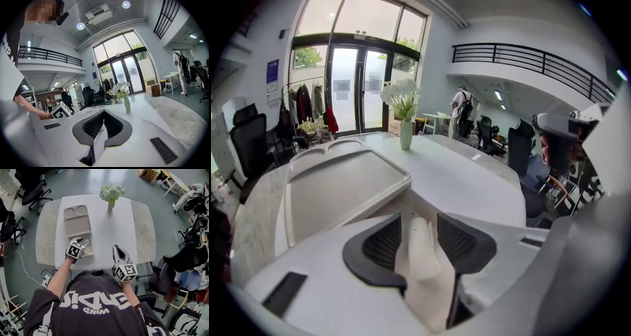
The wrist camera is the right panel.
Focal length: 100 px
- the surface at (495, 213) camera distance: 0.18m
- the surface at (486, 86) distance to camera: 3.75m
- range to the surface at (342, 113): 2.08m
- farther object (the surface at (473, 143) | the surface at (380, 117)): the surface at (473, 143)
